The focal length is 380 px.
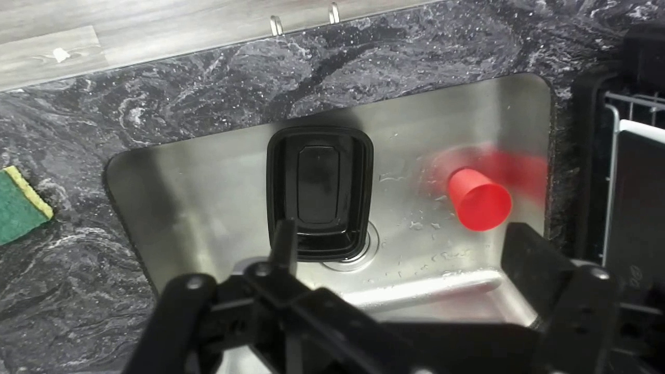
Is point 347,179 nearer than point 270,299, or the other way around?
point 270,299

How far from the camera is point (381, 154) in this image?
23.08 inches

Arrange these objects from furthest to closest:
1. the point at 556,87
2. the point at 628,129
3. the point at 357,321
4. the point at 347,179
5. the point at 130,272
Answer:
the point at 347,179, the point at 130,272, the point at 556,87, the point at 628,129, the point at 357,321

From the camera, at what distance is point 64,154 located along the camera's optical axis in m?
0.44

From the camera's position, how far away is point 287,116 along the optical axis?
1.376 ft

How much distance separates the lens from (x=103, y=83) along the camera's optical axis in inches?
15.99

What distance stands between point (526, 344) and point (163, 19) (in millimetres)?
458

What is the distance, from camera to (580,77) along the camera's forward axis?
1.322 ft

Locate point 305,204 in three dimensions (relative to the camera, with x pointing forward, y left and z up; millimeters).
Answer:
(620, 44, -25)

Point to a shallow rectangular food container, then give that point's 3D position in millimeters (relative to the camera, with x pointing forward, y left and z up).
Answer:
(320, 182), at (604, 19, 11)

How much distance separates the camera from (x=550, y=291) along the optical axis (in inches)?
5.04

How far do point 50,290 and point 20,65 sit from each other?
291 millimetres

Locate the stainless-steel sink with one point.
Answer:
(218,203)

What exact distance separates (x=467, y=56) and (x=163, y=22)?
0.33m

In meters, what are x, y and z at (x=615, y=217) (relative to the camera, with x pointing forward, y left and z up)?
(0.397, -0.295, -0.030)

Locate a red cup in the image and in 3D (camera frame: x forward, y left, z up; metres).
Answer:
(478, 199), at (0.530, -0.204, -0.015)

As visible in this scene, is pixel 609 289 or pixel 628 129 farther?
pixel 628 129

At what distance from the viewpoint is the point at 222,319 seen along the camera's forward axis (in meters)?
0.11

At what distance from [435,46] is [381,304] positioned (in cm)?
46.7

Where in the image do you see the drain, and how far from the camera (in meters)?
(373, 250), 0.664 meters

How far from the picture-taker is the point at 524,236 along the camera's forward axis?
14.5cm
